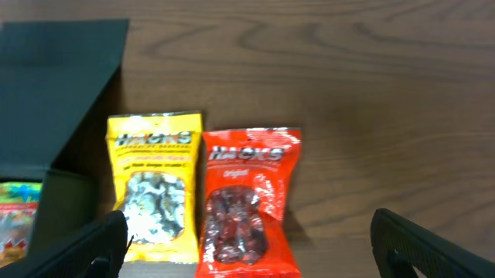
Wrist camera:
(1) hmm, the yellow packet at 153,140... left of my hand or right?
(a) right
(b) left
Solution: (b)
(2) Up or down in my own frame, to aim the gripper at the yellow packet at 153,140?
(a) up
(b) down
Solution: (b)
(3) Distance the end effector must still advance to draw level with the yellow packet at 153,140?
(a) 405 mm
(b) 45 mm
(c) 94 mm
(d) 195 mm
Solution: (d)
